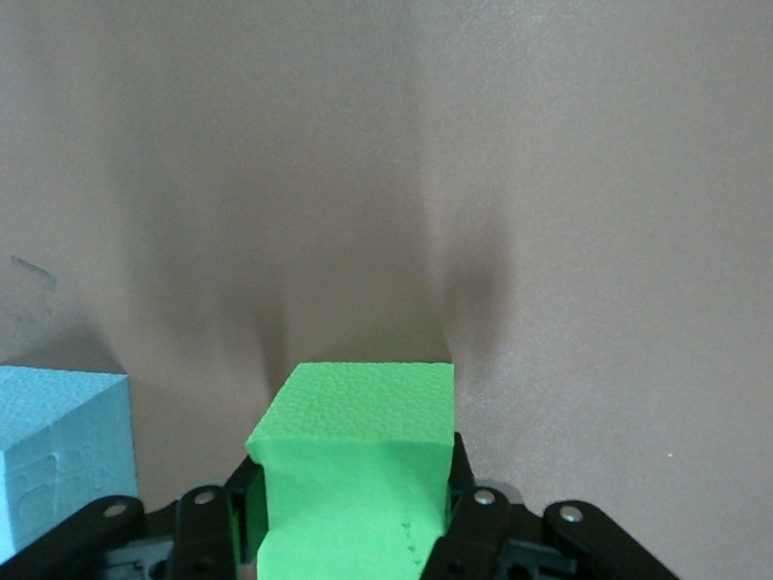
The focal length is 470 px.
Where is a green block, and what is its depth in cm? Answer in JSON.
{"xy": [353, 441], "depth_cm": 12.4}
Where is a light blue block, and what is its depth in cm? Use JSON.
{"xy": [65, 419], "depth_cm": 15.9}
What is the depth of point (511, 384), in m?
0.18
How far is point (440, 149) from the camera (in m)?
0.16
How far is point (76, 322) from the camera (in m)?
0.19
